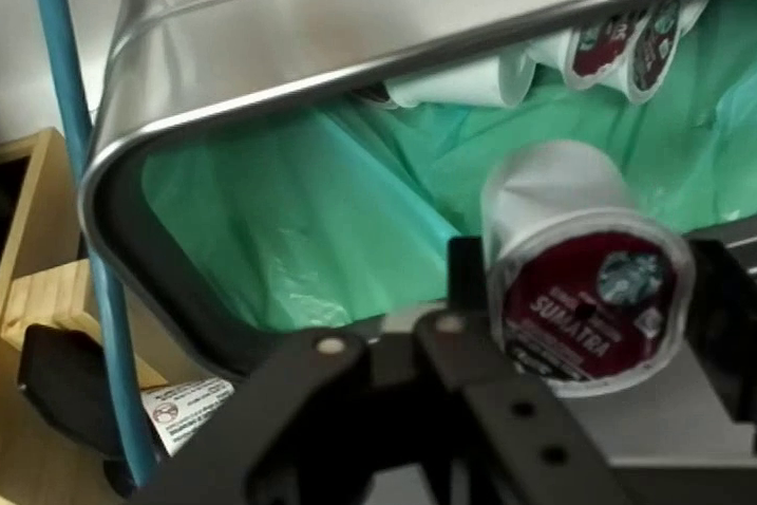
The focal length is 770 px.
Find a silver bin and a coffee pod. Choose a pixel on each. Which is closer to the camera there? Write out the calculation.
Silver bin: at (382, 6), depth ~ 18.5 cm
Coffee pod: at (589, 270), depth ~ 14.8 cm
Depths: 14.8 < 18.5
Closer to the camera: coffee pod
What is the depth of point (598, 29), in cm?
23.2
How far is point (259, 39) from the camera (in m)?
0.187
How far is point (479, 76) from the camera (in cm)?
27.9
